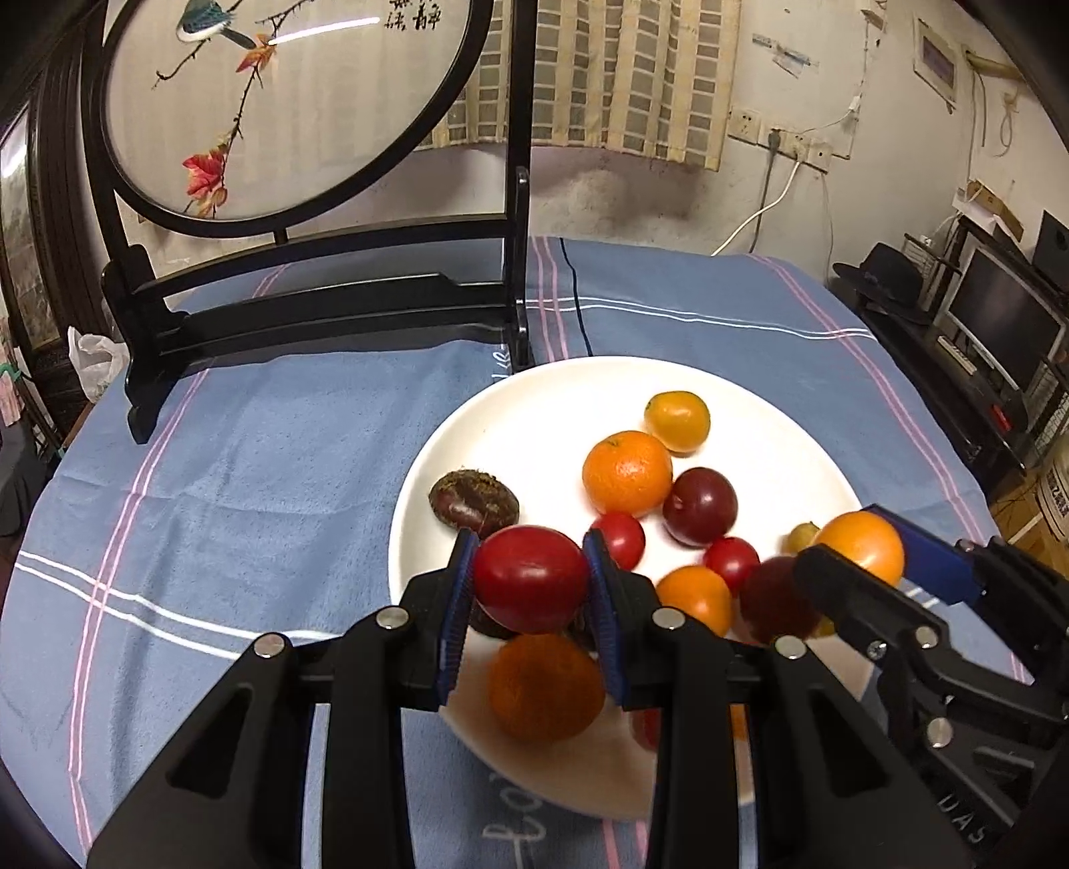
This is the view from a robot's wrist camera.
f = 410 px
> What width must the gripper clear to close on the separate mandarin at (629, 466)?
0.045 metres
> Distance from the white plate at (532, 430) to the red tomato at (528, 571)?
0.147 metres
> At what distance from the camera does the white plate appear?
0.240 metres
